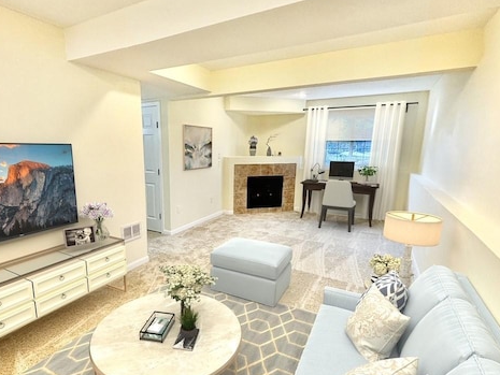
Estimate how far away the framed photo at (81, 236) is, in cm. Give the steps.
Edges: (64, 238), (94, 234)
Physical span ≈ 28.9 cm
Span in pixels = √((94 - 64)² + (238 - 234)²) = 30 px
Focal length ≈ 280 px
Depth = focal length · physical span / span in pixels = 280 · 28.9 / 30 = 269.7 cm
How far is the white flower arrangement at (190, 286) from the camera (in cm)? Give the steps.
Edges: (164, 281), (215, 281)
Physical span ≈ 31.3 cm
Span in pixels = 215 - 164 = 51 px
Depth = focal length · physical span / span in pixels = 280 · 31.3 / 51 = 171.8 cm
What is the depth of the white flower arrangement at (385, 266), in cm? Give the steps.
Edges: (369, 264), (400, 264)
Physical span ≈ 25.6 cm
Span in pixels = 400 - 369 = 31 px
Depth = focal length · physical span / span in pixels = 280 · 25.6 / 31 = 231.2 cm
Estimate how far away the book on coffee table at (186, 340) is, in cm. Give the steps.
Edges: (173, 347), (199, 328)
Physical span ≈ 18.9 cm
Span in pixels = √((199 - 173)² + (347 - 328)²) = 32 px
Depth = focal length · physical span / span in pixels = 280 · 18.9 / 32 = 165.4 cm
